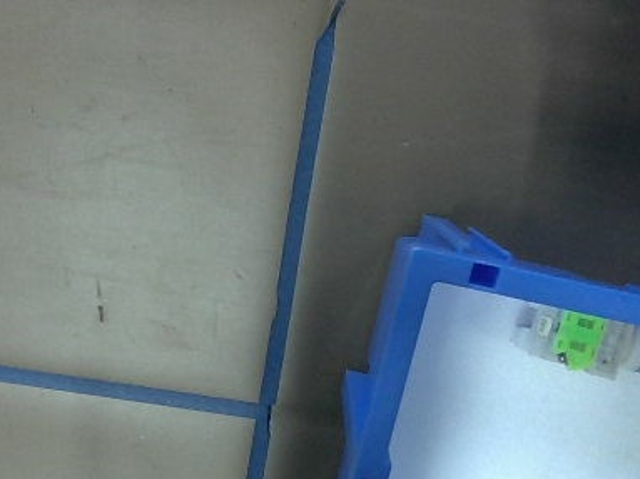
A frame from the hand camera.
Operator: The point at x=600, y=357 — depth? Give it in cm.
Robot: 38.3 centimetres.
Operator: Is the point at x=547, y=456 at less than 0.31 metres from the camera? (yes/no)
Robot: No.
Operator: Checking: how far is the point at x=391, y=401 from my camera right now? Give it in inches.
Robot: 12.5 inches.
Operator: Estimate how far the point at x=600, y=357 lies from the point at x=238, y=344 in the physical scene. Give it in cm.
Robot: 19.2 centimetres.
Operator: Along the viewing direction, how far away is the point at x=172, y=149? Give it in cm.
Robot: 41.9 centimetres.
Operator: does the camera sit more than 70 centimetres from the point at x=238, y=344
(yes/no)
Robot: No.
